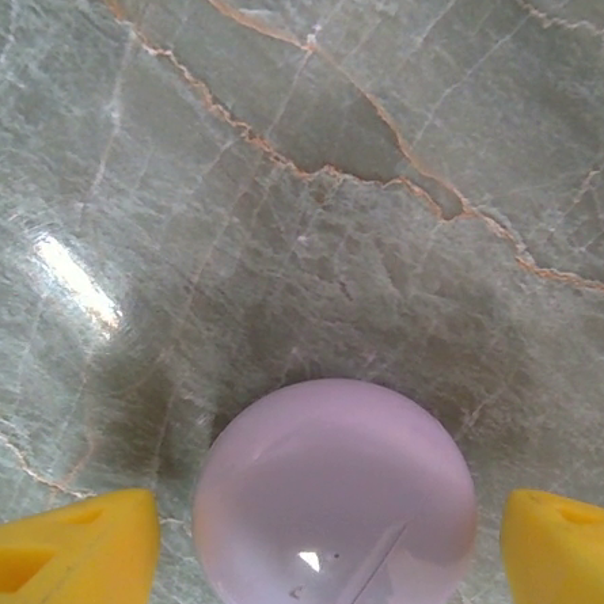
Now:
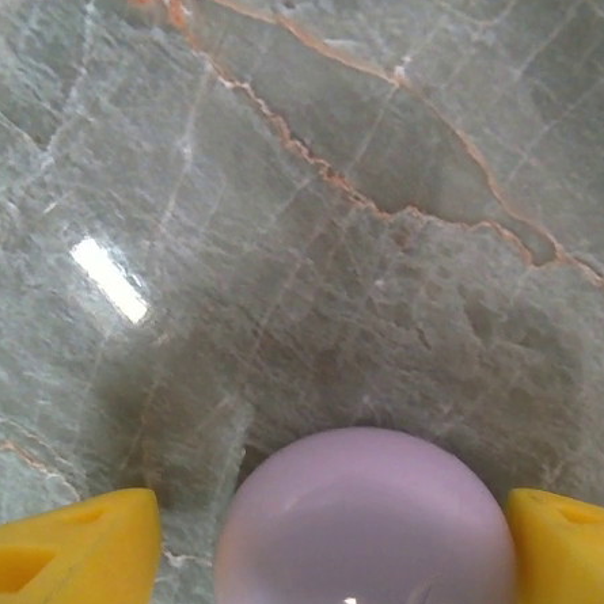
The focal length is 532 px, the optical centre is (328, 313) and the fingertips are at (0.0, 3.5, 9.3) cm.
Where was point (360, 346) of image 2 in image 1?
[286, 300]
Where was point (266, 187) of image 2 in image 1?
[192, 150]
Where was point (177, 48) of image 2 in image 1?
[101, 16]
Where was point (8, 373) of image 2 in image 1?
out of view
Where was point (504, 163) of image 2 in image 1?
[411, 124]
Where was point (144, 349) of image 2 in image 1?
[81, 308]
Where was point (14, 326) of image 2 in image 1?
out of view
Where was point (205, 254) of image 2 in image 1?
[137, 215]
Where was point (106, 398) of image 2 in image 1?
[46, 358]
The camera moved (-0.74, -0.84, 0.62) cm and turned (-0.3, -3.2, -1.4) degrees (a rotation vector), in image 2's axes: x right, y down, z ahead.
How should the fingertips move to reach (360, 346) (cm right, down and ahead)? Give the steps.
Match in image 1: (286, 300)
Lens distortion: small
Corrected for the turn = (286, 300) rotated by (0.3, 3.2, 1.4) degrees = (316, 297)
Parallax in y = 297 − 346 = -49 px
Pixels from centre = 297 − 313 = -16 px
Depth = (focal length × move down − pixels from centre × move ahead) / parallax = (532 × (-0.84) − (-16) × 0.62) / (-49) = (-446.88 − (-9.92)) / (-49) = -436.96 / (-49) = 8.9 cm
Right of the camera = (x − centre x) × depth / focal length = (360 − 328) × 8.9 / 532 = 0.5 cm
Down from the camera = (y − centre y) × depth / focal length = (346 − 313) × 8.9 / 532 = 0.6 cm
Offset = (right, down, depth) − fingertips = (0.5, 0.6, 8.9) − (0.0, 3.5, 9.3) = (0.5, -2.9, -0.4) cm
Is that point where the fingertips would close? no
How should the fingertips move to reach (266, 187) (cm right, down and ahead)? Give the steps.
Match in image 1: (192, 150)
Lens distortion: small
Corrected for the turn = (192, 150) rotated by (0.3, 3.2, 1.4) degrees = (227, 146)
Parallax in y = 146 − 187 = -41 px
Pixels from centre = 146 − 313 = -167 px
Depth = (focal length × move down − pixels from centre × move ahead) / parallax = (532 × (-0.84) − (-167) × 0.62) / (-41) = (-446.88 − (-103.54)) / (-41) = -343.34 / (-41) = 8.4 cm
Right of the camera = (x − centre x) × depth / focal length = (266 − 328) × 8.4 / 532 = -1.0 cm
Down from the camera = (y − centre y) × depth / focal length = (187 − 313) × 8.4 / 532 = -2.0 cm
Offset = (right, down, depth) − fingertips = (-1.0, -2.0, 8.4) − (0.0, 3.5, 9.3) = (-1.0, -5.5, -0.9) cm
Is that point where the fingertips would close? no
